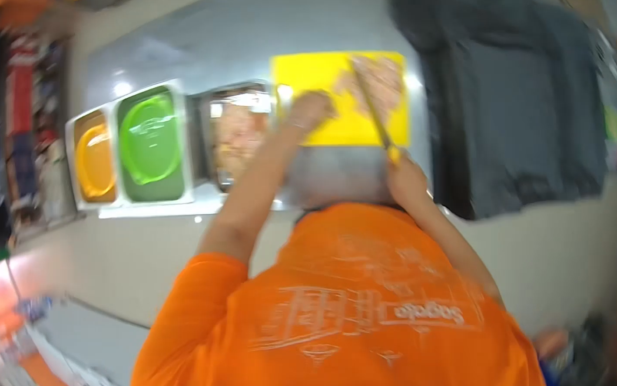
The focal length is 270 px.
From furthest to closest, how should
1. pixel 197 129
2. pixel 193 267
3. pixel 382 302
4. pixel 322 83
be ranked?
pixel 197 129, pixel 322 83, pixel 193 267, pixel 382 302

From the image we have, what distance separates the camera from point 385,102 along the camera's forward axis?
620 mm

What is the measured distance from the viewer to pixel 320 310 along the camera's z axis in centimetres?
24.6

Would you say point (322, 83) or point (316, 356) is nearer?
point (316, 356)

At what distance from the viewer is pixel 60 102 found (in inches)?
56.88

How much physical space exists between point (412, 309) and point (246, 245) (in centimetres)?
29.9

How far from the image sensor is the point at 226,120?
2.253 feet

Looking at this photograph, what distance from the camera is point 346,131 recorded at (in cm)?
64.8

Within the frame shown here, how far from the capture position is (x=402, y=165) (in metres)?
0.545

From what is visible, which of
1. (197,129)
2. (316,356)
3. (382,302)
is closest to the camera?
(316,356)

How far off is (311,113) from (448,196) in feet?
1.301

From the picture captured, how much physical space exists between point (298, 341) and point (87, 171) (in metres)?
0.878

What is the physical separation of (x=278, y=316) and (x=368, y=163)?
49.4 cm

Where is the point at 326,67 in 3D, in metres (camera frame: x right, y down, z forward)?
(0.053, -0.315, 0.619)

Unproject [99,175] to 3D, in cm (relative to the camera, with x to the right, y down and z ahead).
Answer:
(-66.3, -5.4, 65.6)

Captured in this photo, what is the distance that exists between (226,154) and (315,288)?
0.518m

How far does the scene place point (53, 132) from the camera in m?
1.506

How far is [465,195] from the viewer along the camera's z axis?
0.540 meters

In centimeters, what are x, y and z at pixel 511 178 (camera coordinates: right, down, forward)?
(48.0, -2.9, 49.0)

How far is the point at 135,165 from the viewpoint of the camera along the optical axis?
2.086 ft

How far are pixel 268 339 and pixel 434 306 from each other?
0.548 ft

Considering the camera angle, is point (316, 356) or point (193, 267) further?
point (193, 267)
